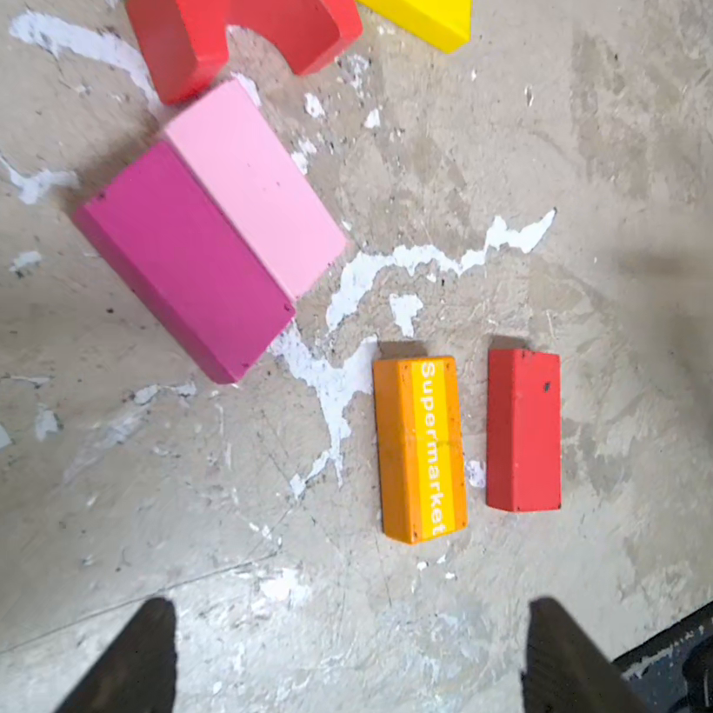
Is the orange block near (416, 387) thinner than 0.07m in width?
Yes
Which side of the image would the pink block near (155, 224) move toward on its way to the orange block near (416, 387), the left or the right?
Right
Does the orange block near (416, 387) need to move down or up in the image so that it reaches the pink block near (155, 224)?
Up
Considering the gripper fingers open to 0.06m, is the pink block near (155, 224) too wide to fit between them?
No
